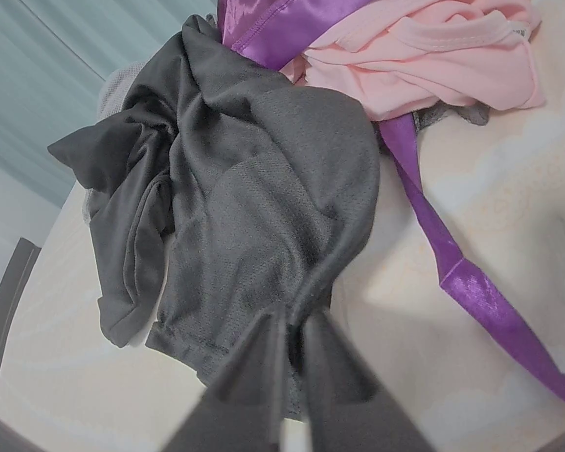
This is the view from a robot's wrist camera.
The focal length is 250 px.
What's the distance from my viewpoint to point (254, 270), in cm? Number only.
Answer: 11.6
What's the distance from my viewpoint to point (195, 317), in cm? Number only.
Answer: 13.4
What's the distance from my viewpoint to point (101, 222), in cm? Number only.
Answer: 19.9
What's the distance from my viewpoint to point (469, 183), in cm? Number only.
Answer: 8.9
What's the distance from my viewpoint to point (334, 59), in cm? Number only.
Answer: 12.9
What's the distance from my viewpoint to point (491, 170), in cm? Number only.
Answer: 8.4
